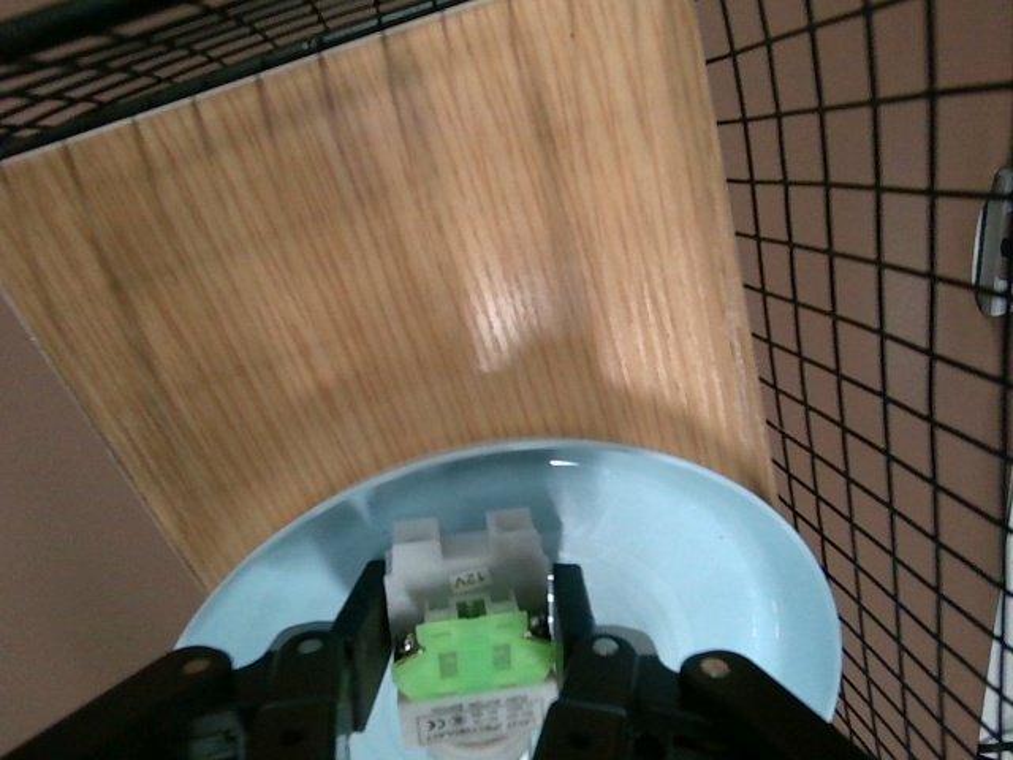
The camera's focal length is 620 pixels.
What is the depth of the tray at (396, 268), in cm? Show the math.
Actual size ≈ 15.5 cm
Opposite edges: (42, 347), (734, 235)
Size in pixels = √((734 - 42)² + (347 - 235)²) = 701 px
Depth = focal length · actual size / size in pixels = 620 · 15.5 / 701 = 13.7 cm
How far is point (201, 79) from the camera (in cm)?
12.0
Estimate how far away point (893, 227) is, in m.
0.324
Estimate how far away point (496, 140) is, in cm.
12.9
